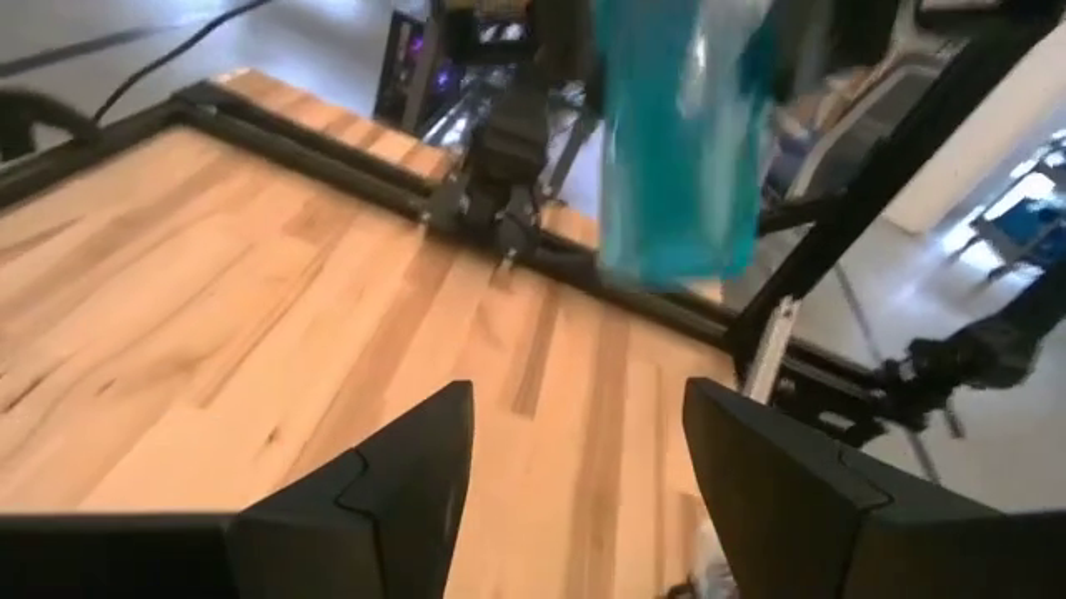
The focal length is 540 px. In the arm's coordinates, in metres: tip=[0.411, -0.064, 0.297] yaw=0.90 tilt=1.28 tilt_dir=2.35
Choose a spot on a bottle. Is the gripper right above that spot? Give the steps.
Bottle: at (682, 140)
Going straight down, the gripper lands: below the image
Gap right in the image ≈ 0.002 m
Gap up in the image ≈ 0.028 m
Image right, in the arm's axes = (cos(yaw), sin(yaw)) = (cos(0.90), sin(0.90)) = (0.622, 0.783)
Image up, in the arm's axes = (-sin(yaw), cos(yaw)) = (-0.783, 0.622)
Move = gap right · image right + gap up · image up = 0.002 · (0.622, 0.783) + 0.028 · (-0.783, 0.622) = (-0.021, 0.019) m
New position = tip + move = (0.411, -0.064) + (-0.021, 0.019) = (0.390, -0.045) m
Distance to move = √((-0.021)² + 0.019²) = 0.028 m
Lined up (within 0.02 m)? 0.028 ≥ 0.02, so no
